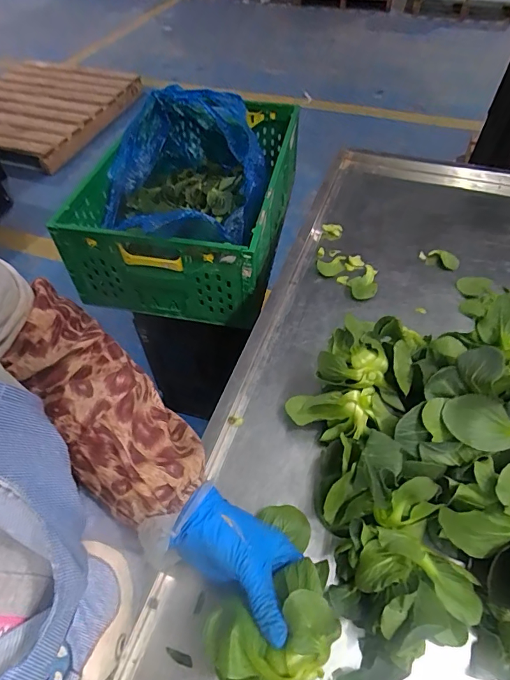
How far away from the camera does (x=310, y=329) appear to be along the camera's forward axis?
57.7 cm

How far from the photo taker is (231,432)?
1.596ft

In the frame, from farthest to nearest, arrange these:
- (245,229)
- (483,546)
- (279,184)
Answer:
1. (279,184)
2. (245,229)
3. (483,546)

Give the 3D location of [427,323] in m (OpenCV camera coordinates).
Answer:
(0.245, -0.024, 0.594)

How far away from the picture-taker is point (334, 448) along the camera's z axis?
46.2cm

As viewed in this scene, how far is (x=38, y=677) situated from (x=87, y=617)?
3.07 inches

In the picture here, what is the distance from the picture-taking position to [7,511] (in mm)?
190

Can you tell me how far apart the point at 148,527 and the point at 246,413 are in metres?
0.20

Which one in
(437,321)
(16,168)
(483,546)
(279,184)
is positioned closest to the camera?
(483,546)

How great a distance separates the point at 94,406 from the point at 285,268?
0.40 m

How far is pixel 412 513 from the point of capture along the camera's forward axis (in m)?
0.37

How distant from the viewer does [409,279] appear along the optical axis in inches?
24.77

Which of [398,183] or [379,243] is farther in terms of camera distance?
[398,183]

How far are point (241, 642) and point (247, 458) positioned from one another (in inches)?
7.37

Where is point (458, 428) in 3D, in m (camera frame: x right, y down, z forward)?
(0.189, 0.083, 0.390)

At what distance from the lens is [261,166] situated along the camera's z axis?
90.4 centimetres

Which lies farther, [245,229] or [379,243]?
[245,229]

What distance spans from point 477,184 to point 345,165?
9.91 inches

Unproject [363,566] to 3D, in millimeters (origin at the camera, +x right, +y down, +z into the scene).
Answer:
(94, 196, 363)

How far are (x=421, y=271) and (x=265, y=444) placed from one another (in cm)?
37.2

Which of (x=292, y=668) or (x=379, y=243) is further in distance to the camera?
(x=379, y=243)

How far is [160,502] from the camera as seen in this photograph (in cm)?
31.4

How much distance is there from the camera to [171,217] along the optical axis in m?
0.70
